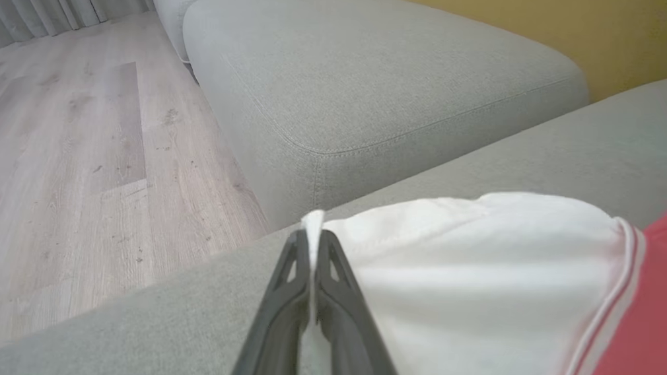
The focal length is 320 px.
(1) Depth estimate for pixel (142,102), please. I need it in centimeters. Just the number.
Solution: 135.0
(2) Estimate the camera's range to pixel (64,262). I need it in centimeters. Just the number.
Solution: 70.2
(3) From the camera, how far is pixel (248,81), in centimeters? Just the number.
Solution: 58.4
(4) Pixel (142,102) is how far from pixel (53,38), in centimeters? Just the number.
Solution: 185.9
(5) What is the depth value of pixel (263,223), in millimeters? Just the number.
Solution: 773
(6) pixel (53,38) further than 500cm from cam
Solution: no
